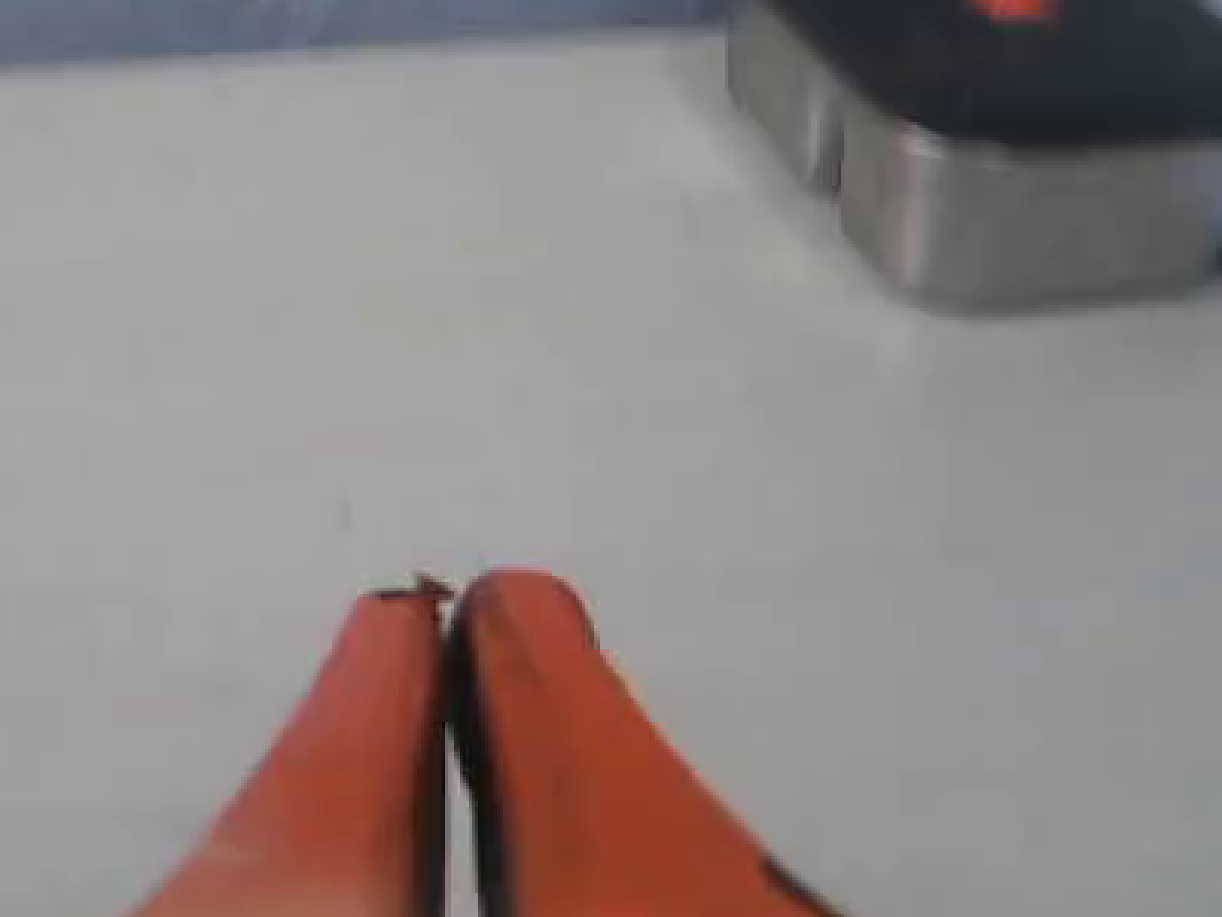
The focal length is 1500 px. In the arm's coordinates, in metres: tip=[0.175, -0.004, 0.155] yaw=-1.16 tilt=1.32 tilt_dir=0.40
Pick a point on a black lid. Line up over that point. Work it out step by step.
Black lid: pixel (988, 83)
Where the gripper would land: below the image
Error right in the image ~ 0.182 m
Error up in the image ~ 0.362 m
Image right, in the arm's axes = (cos(yaw), sin(yaw)) = (cos(-1.16), sin(-1.16)) = (0.399, -0.917)
Image up, in the arm's axes = (-sin(yaw), cos(yaw)) = (0.917, 0.399)
Move = error right * image right + error up * image up = 0.182 * (0.399, -0.917) + 0.362 * (0.917, 0.399) = (0.405, -0.022) m
Target = tip + move = (0.175, -0.004) + (0.405, -0.022) = (0.580, -0.026) m
Length of the move = sqrt(0.405**2 + (-0.022)**2) = 0.406 m
Lined up before moving (within 0.02 m)? 0.406 >= 0.02, so no
